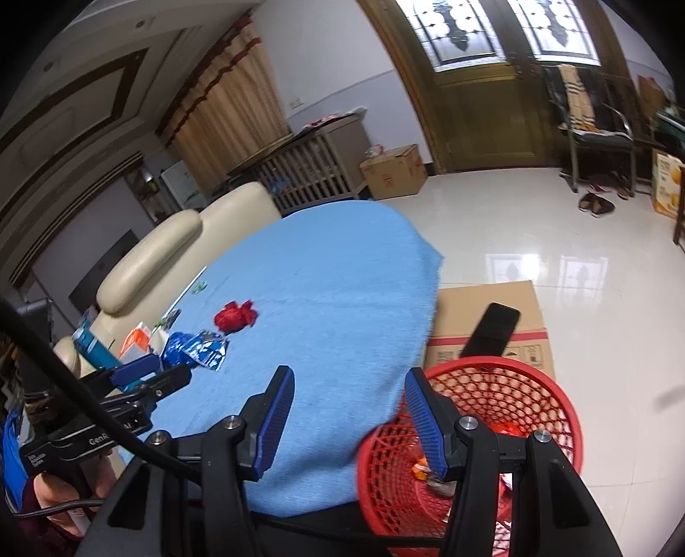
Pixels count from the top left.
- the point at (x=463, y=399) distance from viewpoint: 31 cm
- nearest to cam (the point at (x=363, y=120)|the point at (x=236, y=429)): The point at (x=236, y=429)
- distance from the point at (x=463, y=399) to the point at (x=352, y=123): 248 cm
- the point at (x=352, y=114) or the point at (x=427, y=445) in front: The point at (x=427, y=445)
